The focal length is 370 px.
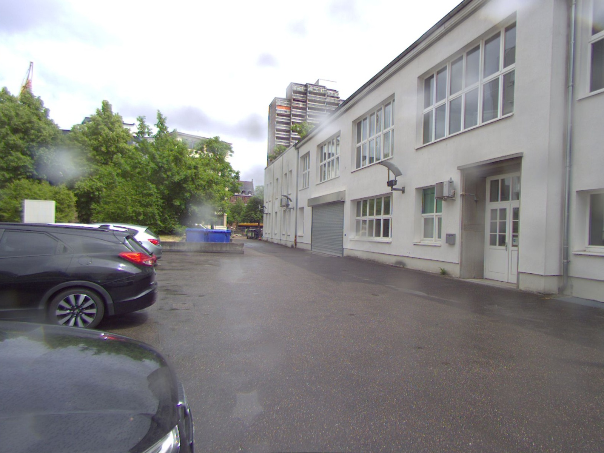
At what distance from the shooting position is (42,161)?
117 feet

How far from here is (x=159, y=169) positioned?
26.5m

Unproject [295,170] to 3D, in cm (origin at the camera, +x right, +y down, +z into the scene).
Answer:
(-60, -467, 3237)

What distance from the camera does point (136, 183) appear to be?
26202mm

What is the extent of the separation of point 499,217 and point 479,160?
1.90 m

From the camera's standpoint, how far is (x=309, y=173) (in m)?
28.4

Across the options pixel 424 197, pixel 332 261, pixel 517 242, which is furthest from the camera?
pixel 332 261

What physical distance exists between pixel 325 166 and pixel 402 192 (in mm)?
11019

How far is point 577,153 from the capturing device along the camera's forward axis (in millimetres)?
8824

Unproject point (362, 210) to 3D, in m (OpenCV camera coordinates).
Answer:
(3.60, -0.92, 22.12)

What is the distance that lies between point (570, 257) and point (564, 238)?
480 millimetres

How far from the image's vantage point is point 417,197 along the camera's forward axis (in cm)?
1476

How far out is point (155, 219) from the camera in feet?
86.9

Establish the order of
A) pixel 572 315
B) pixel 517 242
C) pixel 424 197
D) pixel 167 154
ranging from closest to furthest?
pixel 572 315 → pixel 517 242 → pixel 424 197 → pixel 167 154

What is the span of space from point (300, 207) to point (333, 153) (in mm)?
8512

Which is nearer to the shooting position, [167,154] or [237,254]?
[237,254]

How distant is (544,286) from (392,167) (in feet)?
25.3

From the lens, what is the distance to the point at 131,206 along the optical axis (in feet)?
83.5

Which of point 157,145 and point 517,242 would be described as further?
point 157,145

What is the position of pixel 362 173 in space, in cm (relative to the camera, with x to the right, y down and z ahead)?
(314, -267, 1932)

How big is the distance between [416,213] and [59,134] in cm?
3942

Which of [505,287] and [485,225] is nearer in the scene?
[505,287]

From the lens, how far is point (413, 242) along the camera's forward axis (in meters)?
14.5
